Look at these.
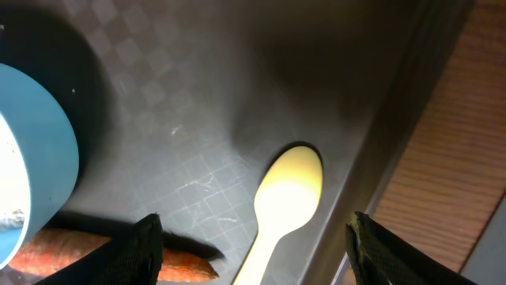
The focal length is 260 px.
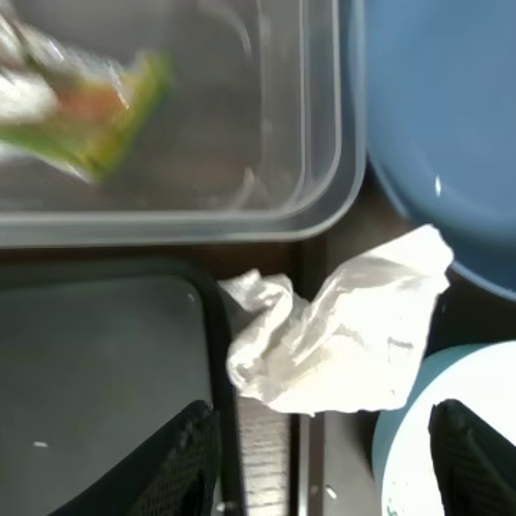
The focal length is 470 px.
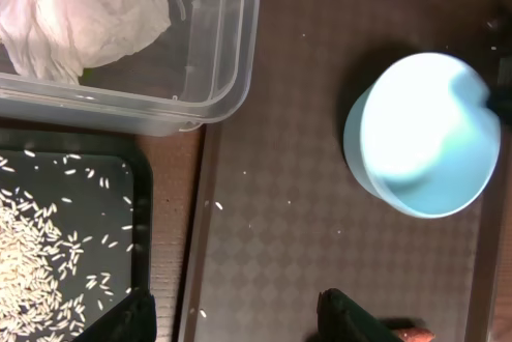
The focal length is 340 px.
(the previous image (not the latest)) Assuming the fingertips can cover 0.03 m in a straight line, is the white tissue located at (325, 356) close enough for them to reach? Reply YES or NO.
NO.

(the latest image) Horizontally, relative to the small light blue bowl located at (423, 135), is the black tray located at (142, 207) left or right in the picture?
Left.

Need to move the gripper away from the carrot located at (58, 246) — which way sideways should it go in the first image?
Right.

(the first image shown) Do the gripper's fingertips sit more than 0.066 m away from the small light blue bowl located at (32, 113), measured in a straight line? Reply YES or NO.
YES.

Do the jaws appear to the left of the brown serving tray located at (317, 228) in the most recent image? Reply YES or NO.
YES.

